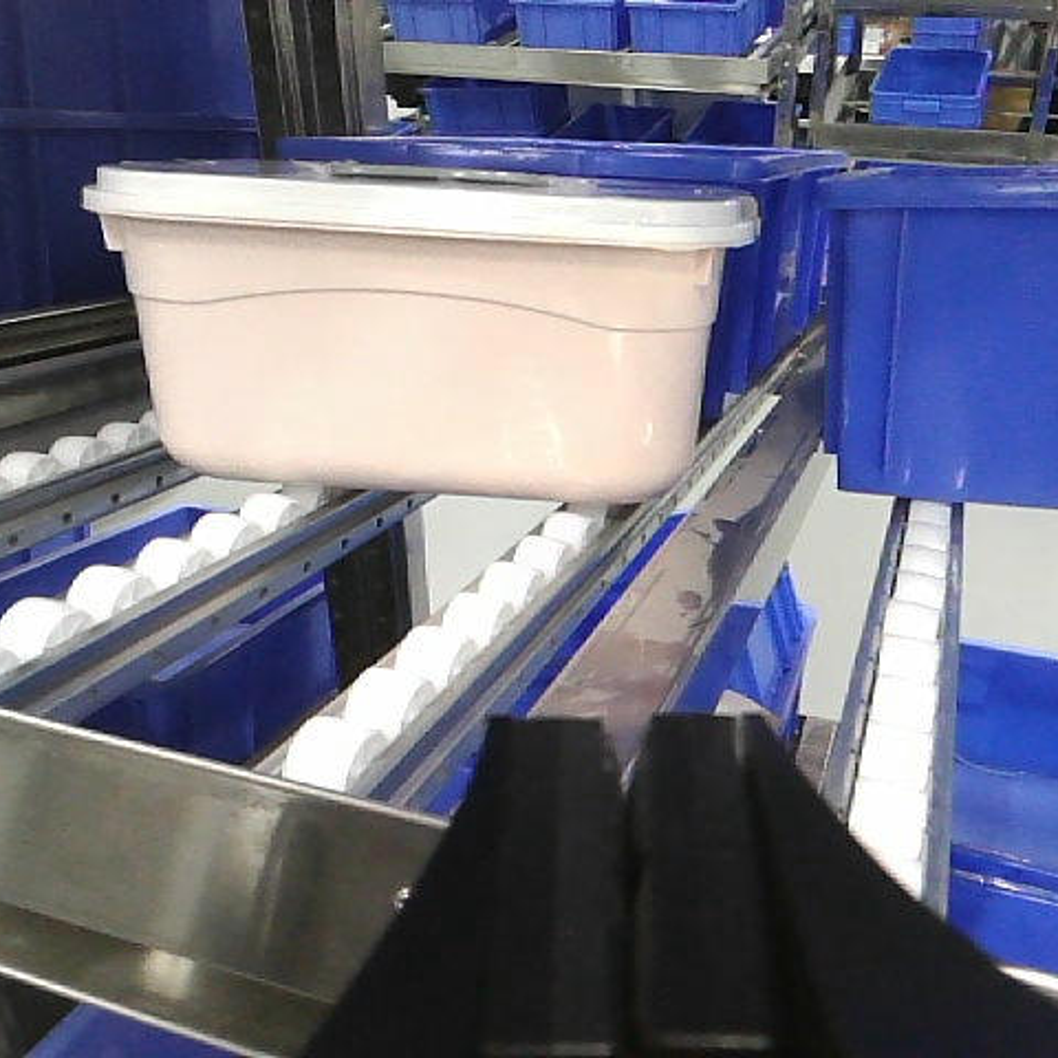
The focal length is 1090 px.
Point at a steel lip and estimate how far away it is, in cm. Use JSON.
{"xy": [133, 814], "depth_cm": 30.1}
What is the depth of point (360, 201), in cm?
47.5
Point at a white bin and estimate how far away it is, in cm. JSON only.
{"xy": [417, 333], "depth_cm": 50.9}
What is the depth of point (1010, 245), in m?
0.544
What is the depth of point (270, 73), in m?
0.885
